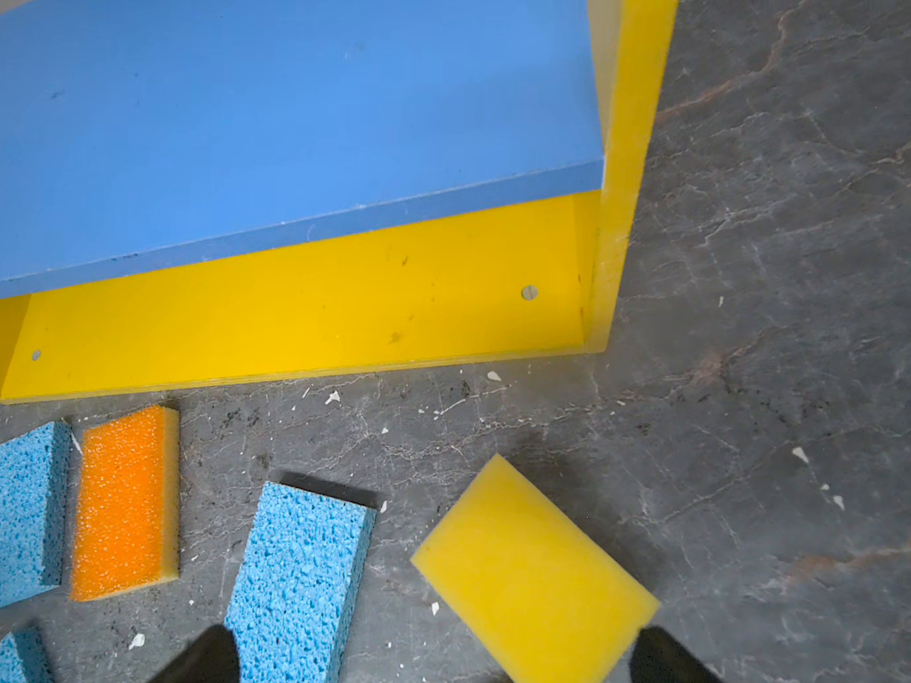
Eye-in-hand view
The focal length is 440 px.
Operator: A curtain drawn across the picture starting from the left side would cover which first, the scourer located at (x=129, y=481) or the light blue sponge located at (x=295, y=591)?
Robot: the scourer
Operator: If your gaze crosses the photo side to side and lands on the scourer earlier than the light blue sponge located at (x=295, y=591), which edge is it heading toward, left or right?
Robot: right
